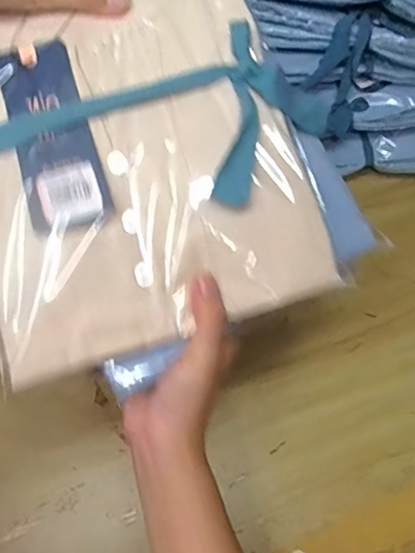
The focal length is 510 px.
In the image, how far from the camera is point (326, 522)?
1.478 ft

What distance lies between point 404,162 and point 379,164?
2.9 centimetres

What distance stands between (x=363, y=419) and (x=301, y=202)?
270 millimetres

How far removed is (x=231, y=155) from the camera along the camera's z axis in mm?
306

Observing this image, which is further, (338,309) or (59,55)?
(338,309)

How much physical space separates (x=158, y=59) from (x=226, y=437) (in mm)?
329

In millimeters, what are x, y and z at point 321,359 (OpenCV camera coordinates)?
(115, 86, 523)

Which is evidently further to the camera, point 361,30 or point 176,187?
point 361,30

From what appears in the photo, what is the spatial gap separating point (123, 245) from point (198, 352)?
3.06 inches

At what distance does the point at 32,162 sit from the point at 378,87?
0.405 metres

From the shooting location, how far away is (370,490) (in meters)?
0.466

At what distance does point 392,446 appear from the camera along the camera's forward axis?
1.595 feet

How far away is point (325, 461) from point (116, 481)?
0.644ft

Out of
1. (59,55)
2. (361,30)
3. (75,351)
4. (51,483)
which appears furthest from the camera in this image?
(361,30)

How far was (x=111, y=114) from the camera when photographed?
1.047 ft

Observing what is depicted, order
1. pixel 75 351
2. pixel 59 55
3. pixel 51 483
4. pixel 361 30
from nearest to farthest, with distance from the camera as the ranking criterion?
pixel 75 351 < pixel 59 55 < pixel 51 483 < pixel 361 30

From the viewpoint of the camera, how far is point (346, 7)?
20.71 inches

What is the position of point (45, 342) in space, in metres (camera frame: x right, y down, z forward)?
(-0.094, 0.039, 0.289)

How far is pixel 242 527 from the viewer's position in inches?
17.44

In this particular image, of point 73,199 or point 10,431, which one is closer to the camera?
point 73,199

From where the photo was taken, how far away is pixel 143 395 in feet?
1.016

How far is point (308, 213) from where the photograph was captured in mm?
324

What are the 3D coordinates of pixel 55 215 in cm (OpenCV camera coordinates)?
(-9.1, -3.6, 30.1)
